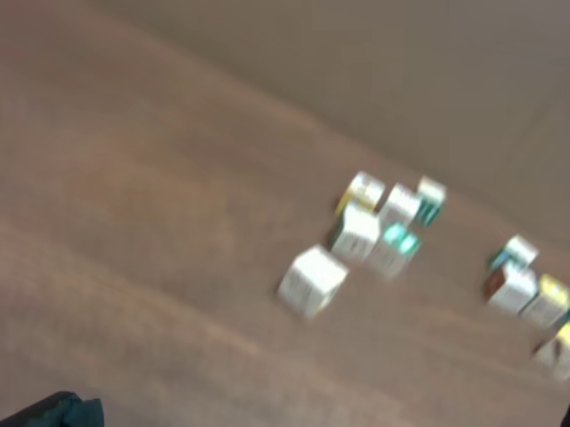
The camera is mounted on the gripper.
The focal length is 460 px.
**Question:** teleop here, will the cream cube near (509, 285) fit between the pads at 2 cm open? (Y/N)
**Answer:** N

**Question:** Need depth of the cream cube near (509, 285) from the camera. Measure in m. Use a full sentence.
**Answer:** Relative to the camera, the cream cube near (509, 285) sits at a depth of 0.414 m.

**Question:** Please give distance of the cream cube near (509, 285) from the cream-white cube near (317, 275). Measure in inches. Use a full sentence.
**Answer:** The distance of the cream cube near (509, 285) from the cream-white cube near (317, 275) is about 8.1 in.

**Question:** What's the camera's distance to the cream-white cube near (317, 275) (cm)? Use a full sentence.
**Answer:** The estimated depth of the cream-white cube near (317, 275) from the camera is 30.3 cm.

